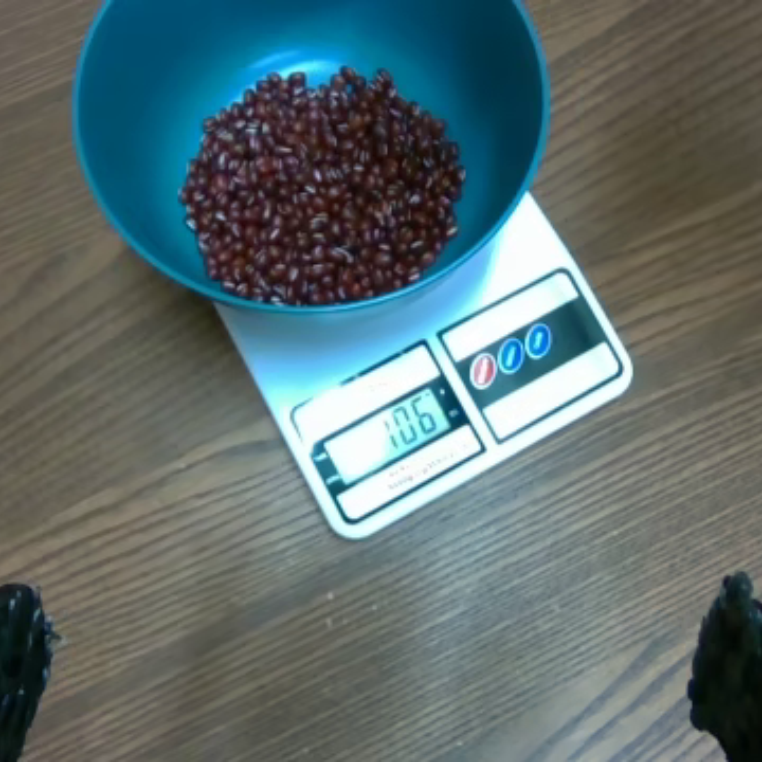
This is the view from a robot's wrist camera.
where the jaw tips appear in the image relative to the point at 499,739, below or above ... above
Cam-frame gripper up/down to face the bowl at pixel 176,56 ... up
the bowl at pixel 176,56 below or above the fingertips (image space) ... above
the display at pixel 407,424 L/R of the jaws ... right
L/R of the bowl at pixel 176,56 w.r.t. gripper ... left
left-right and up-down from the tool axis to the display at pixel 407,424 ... 1.1 cm to the right and 7.6 cm down
